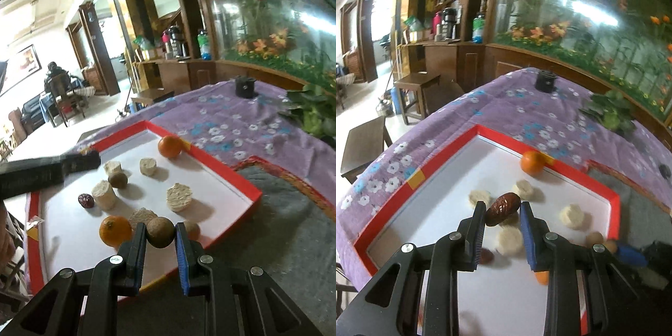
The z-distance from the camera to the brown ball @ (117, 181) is 0.7 feet.
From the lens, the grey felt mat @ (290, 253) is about 0.4 feet away.
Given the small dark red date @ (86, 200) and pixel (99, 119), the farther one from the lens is pixel (99, 119).
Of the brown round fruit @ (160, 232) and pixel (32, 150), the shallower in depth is the brown round fruit @ (160, 232).
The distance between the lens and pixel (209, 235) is 0.5 feet.
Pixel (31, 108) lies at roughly 9.6 feet from the camera.
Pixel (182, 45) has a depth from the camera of 4.5 feet.
